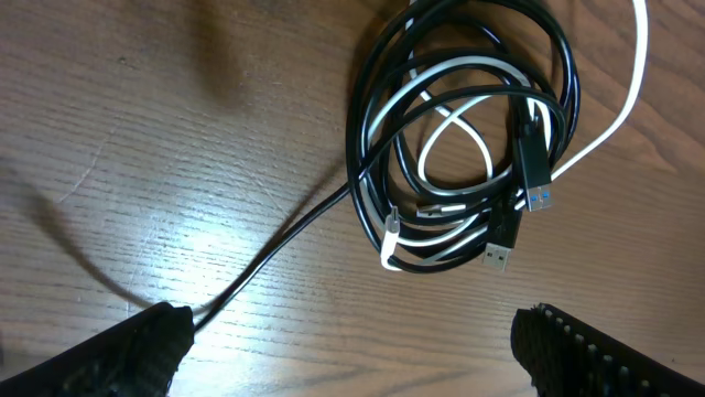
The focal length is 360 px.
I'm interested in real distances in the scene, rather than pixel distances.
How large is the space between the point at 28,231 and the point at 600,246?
33.1 centimetres

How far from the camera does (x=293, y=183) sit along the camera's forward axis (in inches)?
6.79

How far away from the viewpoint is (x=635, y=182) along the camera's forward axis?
0.238 m

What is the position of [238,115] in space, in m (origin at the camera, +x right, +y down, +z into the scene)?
(-0.050, -0.036, 0.154)

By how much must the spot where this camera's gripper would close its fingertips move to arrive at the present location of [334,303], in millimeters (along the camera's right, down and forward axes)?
(-11, 27, 112)

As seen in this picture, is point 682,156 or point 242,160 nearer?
point 242,160

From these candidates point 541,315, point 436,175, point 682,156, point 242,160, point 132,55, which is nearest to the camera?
point 541,315

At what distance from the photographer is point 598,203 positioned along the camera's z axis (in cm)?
23.7

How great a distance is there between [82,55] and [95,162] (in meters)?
0.041

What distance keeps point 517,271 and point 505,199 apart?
0.235ft

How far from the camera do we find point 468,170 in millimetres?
198

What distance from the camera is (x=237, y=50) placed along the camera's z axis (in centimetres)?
14.5

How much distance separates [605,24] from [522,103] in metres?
0.065

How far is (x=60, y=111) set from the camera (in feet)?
0.445

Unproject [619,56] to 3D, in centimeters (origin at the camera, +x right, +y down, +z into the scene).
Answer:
(14.7, -7.9, 19.7)

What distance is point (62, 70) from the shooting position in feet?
0.430

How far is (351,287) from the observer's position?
206mm

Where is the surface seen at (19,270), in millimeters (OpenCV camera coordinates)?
(-145, 31, 153)

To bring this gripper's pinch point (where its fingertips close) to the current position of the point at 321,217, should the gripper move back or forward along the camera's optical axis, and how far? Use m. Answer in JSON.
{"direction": "forward", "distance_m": 0.088}

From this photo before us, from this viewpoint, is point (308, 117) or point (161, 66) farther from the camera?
point (308, 117)

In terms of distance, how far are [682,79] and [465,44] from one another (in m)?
0.153

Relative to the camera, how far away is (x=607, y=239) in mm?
253

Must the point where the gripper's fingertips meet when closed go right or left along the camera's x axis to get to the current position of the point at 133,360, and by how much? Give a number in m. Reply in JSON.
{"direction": "left", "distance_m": 0.048}

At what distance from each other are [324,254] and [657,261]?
27.1cm

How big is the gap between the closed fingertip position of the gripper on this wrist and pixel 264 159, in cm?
9.5

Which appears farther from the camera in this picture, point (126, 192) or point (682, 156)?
point (682, 156)

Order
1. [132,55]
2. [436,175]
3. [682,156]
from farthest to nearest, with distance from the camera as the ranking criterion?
[682,156], [436,175], [132,55]
